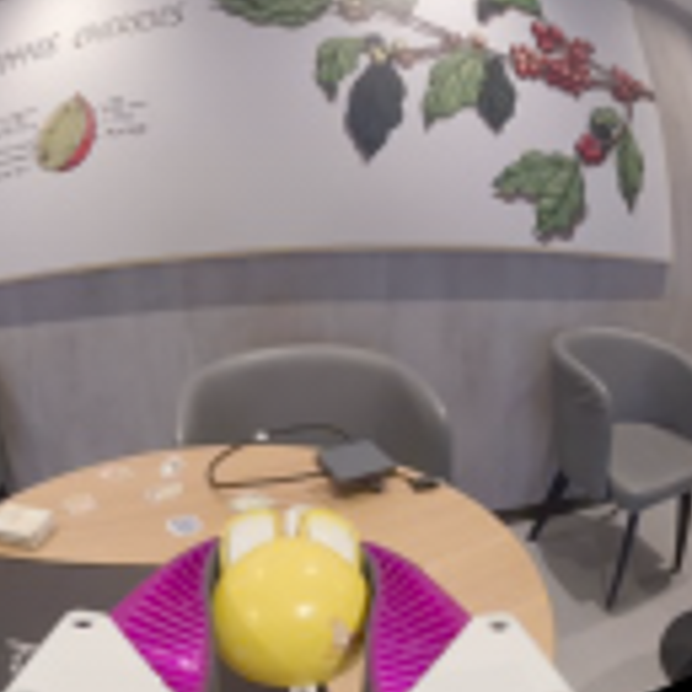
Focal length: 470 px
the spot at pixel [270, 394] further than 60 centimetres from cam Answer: Yes.
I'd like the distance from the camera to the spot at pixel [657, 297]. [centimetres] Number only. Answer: 159.3
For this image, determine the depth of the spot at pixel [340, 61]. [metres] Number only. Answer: 1.236
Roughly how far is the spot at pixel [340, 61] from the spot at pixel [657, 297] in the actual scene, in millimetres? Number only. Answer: 1470
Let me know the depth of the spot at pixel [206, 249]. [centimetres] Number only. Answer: 132.0
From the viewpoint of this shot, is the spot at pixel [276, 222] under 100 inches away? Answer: Yes.
